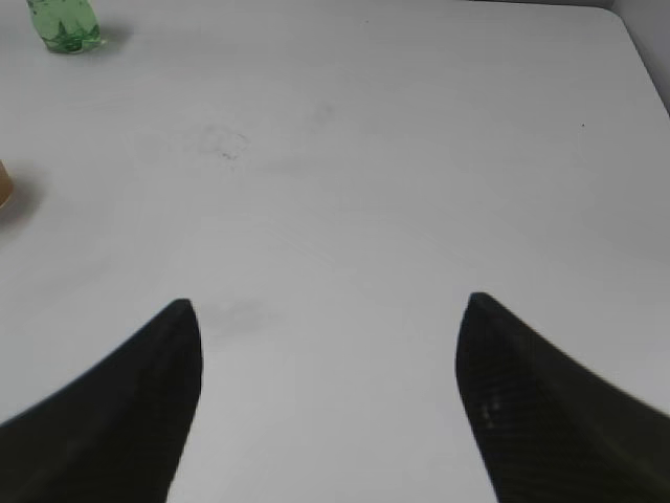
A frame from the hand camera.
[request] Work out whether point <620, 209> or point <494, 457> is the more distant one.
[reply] point <620, 209>
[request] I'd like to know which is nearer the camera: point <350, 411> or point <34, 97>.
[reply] point <350, 411>
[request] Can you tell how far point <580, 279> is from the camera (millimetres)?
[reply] 378 millimetres
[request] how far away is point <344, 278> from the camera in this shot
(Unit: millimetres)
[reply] 379 millimetres
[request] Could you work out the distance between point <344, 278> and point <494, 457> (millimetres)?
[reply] 277 millimetres
